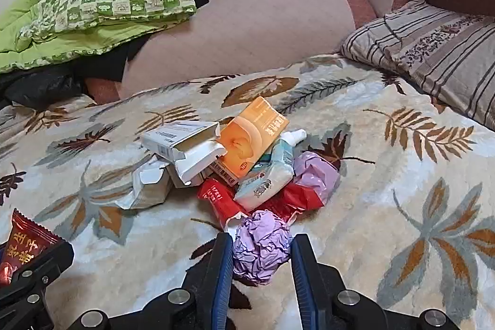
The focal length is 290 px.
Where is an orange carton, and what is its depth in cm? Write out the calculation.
Pixel: (253, 131)
Endpoints: (228, 124), (262, 153)
Span in pixels = √((262 − 228)² + (153 − 124)²) = 45 px
Real span ≈ 4.5 cm
Distance from the camera = focal length × real span / span in pixels = 290 × 4.5 / 45 = 29.0 cm
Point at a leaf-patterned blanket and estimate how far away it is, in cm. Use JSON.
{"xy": [441, 214], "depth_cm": 22.7}
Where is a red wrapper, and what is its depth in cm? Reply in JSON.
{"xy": [30, 239], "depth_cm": 14.0}
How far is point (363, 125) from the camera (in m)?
0.37
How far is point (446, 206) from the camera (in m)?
0.23
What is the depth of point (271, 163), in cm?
24.2
